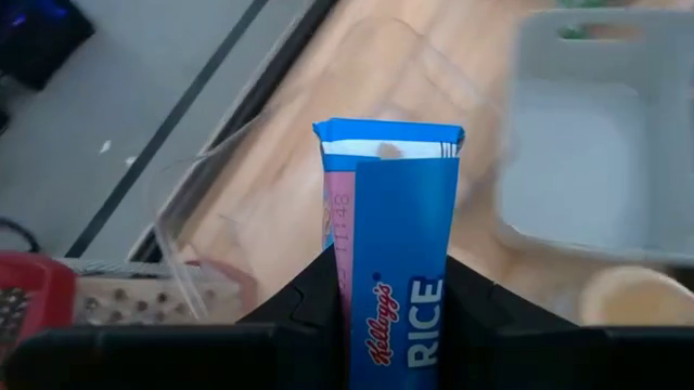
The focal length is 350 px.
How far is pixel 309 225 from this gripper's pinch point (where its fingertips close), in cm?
25.3

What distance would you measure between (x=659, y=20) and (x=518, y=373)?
33.4 cm

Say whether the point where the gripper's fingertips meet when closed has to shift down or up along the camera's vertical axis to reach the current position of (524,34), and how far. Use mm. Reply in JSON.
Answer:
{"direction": "up", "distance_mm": 155}

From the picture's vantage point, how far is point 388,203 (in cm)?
6.6

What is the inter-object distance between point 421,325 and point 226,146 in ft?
1.202

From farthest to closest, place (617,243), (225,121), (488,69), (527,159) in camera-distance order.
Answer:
(225,121), (488,69), (527,159), (617,243)

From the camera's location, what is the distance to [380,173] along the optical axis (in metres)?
0.065

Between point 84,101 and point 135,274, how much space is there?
194.3cm

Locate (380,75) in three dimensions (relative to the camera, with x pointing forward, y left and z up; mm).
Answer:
(400, -34, 140)

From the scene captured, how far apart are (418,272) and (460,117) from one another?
32.8 centimetres

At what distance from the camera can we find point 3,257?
0.576 feet

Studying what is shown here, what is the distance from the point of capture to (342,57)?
0.418 metres

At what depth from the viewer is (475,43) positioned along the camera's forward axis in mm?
388

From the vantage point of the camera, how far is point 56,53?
177.9 cm

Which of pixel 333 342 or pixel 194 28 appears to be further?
pixel 194 28

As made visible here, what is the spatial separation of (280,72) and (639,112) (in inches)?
14.36

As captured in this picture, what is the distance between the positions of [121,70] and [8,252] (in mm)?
1921

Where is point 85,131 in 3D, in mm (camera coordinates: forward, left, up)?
(1631, 1243, 312)

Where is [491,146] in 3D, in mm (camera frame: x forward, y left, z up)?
(346, -140, 51)

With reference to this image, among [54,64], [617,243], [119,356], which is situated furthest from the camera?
[54,64]

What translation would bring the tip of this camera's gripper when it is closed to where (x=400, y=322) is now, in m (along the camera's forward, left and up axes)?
(-0.041, 0.000, -0.005)

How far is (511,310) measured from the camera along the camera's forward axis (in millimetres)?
63

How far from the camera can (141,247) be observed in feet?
1.200

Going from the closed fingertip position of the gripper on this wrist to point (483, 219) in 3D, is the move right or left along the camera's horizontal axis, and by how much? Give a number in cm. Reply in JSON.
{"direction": "right", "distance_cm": 11.3}

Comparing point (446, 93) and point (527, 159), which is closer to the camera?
point (527, 159)

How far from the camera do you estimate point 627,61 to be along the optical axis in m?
0.288

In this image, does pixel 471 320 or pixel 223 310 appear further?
pixel 223 310
